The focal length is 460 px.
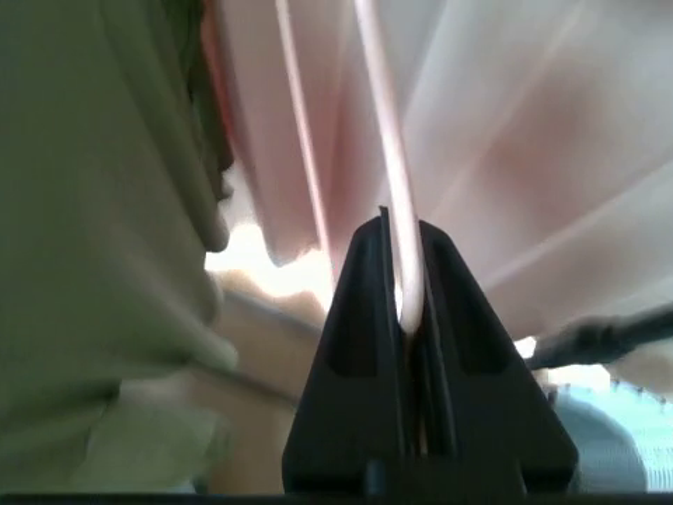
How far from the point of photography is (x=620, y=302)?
2.094 feet

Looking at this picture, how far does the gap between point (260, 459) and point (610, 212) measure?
820 millimetres

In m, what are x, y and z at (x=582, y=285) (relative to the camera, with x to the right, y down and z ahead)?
(0.354, 0.048, 0.628)

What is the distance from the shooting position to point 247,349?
1.013 meters

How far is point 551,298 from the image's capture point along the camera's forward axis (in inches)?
27.40

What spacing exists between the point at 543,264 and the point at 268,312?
0.616m

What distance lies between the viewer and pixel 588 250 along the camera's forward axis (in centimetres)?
55.4

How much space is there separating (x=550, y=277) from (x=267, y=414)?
649 millimetres

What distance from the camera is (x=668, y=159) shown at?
0.380 metres

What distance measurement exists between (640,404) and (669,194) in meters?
0.403

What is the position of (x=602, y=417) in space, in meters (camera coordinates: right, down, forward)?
(0.463, 0.287, 0.754)

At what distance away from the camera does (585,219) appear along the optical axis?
504mm

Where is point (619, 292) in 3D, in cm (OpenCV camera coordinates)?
(40.5, 5.8, 62.1)

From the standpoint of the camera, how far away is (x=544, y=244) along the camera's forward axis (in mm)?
578

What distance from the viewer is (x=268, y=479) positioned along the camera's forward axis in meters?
0.957

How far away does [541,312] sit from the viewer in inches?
29.61
